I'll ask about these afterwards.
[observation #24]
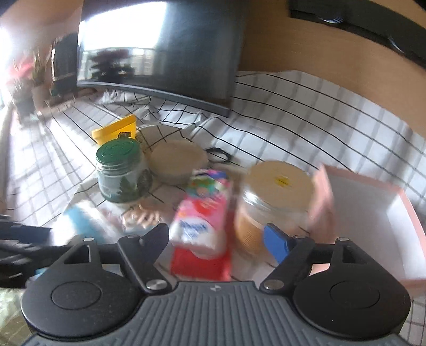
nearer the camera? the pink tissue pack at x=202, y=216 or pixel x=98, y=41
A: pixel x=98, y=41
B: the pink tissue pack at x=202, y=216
B: the pink tissue pack at x=202, y=216
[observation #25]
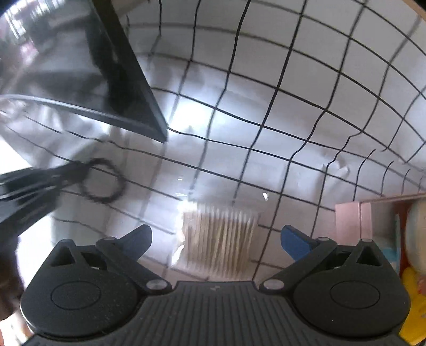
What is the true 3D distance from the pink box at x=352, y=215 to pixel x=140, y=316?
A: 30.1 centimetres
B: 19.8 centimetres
B: 19.8 centimetres
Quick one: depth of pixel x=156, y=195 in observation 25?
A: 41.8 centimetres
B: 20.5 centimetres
B: 20.5 centimetres
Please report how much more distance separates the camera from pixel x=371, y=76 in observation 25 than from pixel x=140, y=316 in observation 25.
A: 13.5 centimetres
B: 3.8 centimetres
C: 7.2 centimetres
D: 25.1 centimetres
C: 7.2 centimetres
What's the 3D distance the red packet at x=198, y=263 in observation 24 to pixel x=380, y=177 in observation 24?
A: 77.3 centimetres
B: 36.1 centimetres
B: 36.1 centimetres
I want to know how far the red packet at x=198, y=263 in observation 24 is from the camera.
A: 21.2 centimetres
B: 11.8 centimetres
A: 21.2 centimetres
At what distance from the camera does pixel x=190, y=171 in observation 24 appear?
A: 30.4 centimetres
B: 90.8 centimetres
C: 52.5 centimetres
A: 30.4 centimetres
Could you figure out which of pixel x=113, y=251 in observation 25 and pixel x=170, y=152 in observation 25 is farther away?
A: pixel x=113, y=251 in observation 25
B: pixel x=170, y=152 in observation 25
B: pixel x=170, y=152 in observation 25
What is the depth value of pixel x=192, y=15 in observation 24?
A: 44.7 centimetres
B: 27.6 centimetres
B: 27.6 centimetres
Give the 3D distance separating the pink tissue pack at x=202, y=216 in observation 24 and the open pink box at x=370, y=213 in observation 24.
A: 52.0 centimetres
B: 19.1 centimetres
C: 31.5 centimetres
C: 31.5 centimetres
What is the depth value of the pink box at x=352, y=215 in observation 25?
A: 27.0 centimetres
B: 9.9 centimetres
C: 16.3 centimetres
C: 16.3 centimetres
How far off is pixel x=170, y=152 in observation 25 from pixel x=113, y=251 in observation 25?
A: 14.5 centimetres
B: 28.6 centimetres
A: 14.5 centimetres
